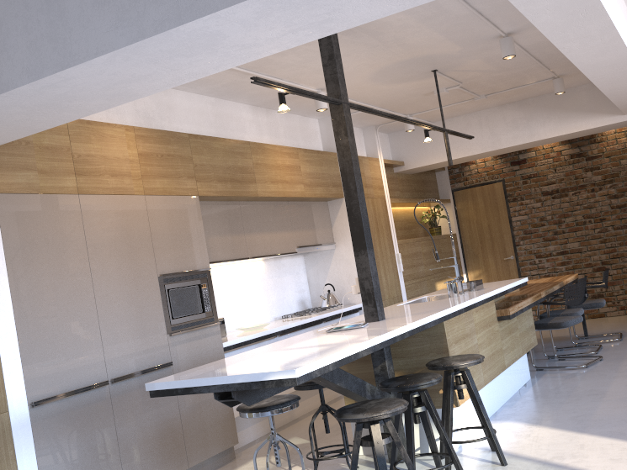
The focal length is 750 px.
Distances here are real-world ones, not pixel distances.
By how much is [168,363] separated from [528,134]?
556cm

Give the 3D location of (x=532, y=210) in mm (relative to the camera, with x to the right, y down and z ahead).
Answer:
(3091, -344, 10527)

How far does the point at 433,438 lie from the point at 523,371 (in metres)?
2.67

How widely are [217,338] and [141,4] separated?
3187mm

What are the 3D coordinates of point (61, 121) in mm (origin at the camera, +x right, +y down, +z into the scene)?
(-1280, -575, 3805)

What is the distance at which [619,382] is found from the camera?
597cm

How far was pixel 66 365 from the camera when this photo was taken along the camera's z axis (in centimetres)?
427

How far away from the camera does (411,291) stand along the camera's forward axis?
9.04m

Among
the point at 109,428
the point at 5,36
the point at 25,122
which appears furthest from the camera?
the point at 109,428

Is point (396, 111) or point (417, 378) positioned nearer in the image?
point (417, 378)

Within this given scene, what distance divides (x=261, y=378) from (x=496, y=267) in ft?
26.8

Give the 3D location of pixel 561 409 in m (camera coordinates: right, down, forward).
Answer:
(1.80, 1.27, 5.37)

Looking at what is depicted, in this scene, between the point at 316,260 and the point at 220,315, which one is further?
the point at 316,260

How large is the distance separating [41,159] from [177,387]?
1804 mm

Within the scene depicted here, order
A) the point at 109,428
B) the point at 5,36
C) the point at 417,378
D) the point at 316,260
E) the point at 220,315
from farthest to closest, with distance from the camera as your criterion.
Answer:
the point at 316,260 > the point at 220,315 > the point at 109,428 > the point at 417,378 > the point at 5,36

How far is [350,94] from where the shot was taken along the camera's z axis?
7.04 meters

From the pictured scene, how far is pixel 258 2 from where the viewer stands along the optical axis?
2.62m

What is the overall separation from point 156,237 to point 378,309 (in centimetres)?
161

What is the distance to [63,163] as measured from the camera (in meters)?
4.52

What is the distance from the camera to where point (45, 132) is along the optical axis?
4.44 m

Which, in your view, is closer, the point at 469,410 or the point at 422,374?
the point at 422,374

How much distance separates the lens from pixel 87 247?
15.0 ft

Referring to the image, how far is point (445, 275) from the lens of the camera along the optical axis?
10231mm
